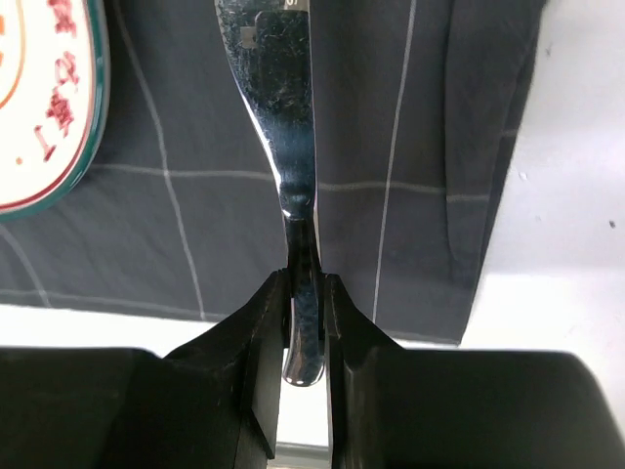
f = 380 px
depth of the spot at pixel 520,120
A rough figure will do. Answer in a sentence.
That's 13 centimeters.

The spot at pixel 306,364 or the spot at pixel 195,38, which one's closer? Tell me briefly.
Going with the spot at pixel 195,38.

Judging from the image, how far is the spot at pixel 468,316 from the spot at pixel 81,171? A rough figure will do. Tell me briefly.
approx 19 centimeters

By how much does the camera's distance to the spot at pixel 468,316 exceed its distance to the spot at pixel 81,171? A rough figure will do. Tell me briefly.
Just about 5 centimeters.

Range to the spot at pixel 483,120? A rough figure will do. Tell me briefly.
13 centimeters, roughly.

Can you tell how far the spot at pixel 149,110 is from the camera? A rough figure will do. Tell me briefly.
About 15 centimeters.

